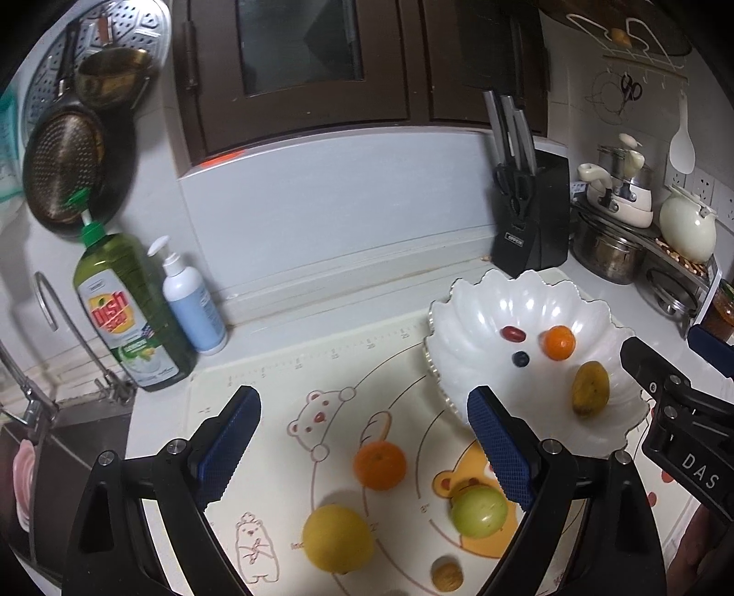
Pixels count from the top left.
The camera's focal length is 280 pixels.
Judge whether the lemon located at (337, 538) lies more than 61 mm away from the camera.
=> Yes.
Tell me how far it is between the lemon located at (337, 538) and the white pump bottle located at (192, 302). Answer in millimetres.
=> ~318 mm.
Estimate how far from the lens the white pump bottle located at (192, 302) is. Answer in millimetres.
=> ~321 mm.
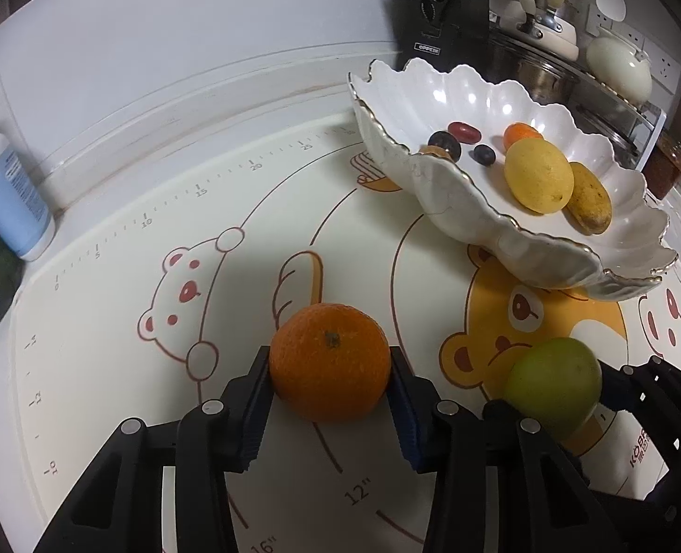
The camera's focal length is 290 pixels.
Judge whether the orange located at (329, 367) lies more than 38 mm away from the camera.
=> Yes.
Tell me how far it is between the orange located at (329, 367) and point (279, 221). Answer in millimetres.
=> ~114 mm.
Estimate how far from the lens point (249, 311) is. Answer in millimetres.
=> ~141 mm.
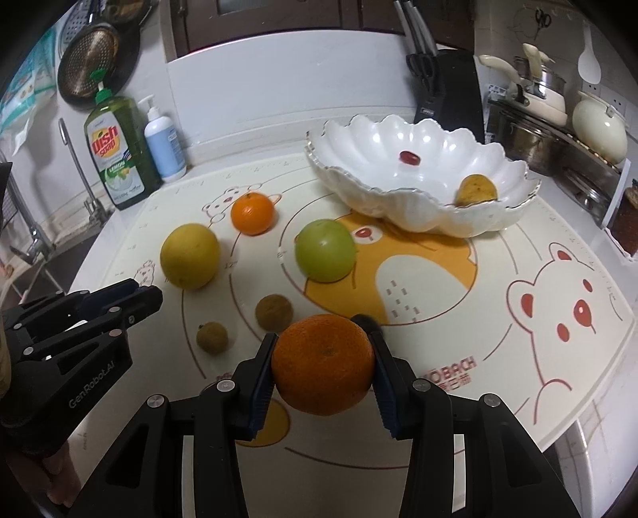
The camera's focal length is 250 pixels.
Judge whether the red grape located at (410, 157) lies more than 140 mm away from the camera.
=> Yes.
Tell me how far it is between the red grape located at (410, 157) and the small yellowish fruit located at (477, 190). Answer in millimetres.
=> ~136 mm.
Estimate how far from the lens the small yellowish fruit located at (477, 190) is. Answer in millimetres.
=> ~213 mm.
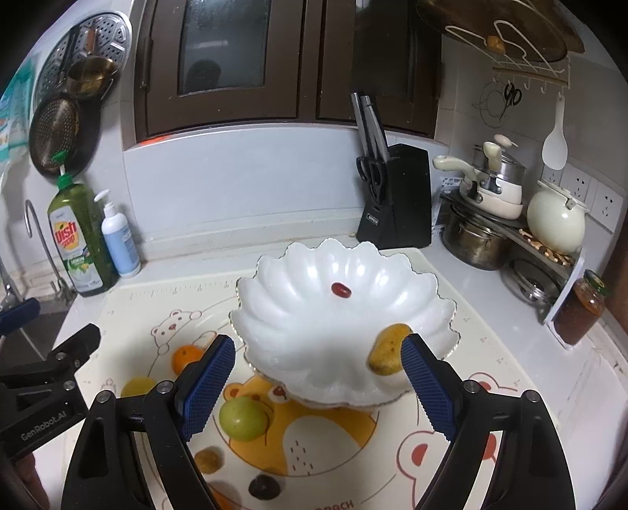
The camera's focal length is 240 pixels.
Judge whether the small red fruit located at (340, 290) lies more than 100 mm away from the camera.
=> Yes.
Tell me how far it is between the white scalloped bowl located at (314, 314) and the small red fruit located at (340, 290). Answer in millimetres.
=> ~57 mm.
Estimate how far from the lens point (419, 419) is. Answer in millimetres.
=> ~222 mm.
